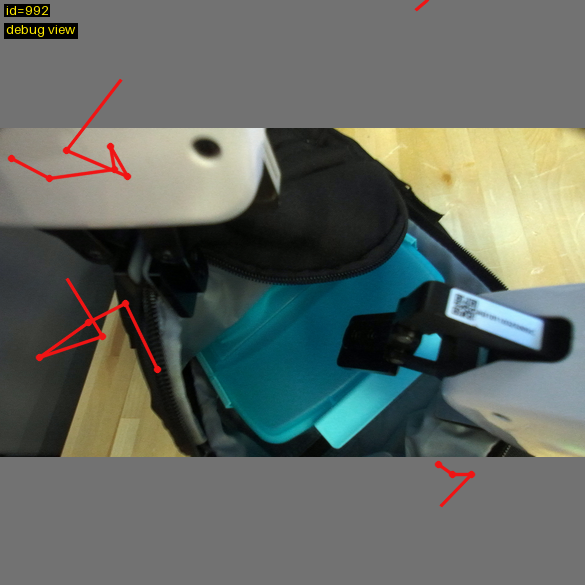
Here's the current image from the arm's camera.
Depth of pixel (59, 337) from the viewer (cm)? 53.6 centimetres
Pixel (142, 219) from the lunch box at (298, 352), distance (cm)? 17.6 centimetres
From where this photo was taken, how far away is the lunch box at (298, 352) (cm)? 23.9 centimetres
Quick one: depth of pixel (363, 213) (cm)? 16.7 centimetres
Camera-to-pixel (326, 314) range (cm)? 24.6 centimetres
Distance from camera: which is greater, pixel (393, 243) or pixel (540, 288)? Pixel (393, 243)
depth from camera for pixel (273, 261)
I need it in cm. 15.7 centimetres
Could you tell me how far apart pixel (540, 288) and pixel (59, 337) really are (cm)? 64.6 centimetres
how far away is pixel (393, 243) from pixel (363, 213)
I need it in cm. 2.3 centimetres
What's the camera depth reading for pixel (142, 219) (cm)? 7.9 centimetres
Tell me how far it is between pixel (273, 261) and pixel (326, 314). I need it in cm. 10.1 centimetres
